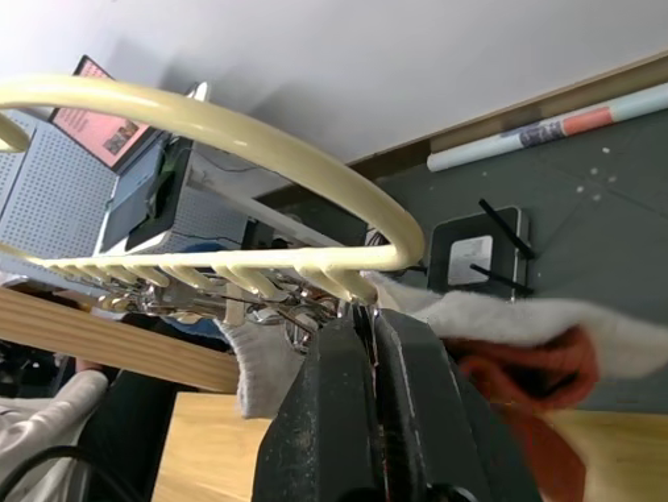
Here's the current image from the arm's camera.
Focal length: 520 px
- From where the camera is, is the spot at pixel (635,1) the more distant one compared to the spot at pixel (70,414)?
(1) Yes
(2) No
- 2
- From the camera's point of view, is the spot at pixel (493,139) or the spot at pixel (222,500) farther away?
(1) the spot at pixel (222,500)
(2) the spot at pixel (493,139)
- 2
- Camera-to-spot at pixel (428,390) range?
(1) 6.9cm
(2) 3.6cm
(3) 25.3cm
(4) 13.2cm
- 1
- How much distance separates the camera from the spot at pixel (584,123)?
(1) 182.1cm
(2) 108.7cm
- 2
- From where this photo was taken, how far away is the spot at pixel (472,156)?
(1) 130.0cm
(2) 59.2cm
- 1
